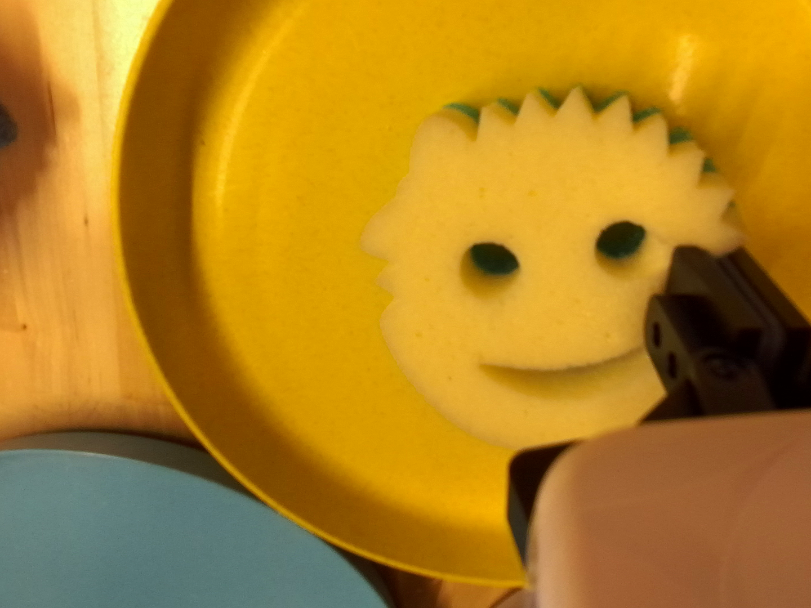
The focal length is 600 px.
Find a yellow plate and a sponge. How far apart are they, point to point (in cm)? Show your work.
Yellow plate: at (268, 281), depth ≈ 20.5 cm
Sponge: at (551, 304), depth ≈ 15.9 cm
Difference in the image plane ≈ 9.1 cm
Depth difference = 20.5 - 15.9 = 4.6 cm
Total distance = √(difference in the image plane² + depth difference²) = √(9.1² + 4.6²) = 10.2 cm
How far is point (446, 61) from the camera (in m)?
0.172
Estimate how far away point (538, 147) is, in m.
0.145
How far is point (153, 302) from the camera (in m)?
0.192
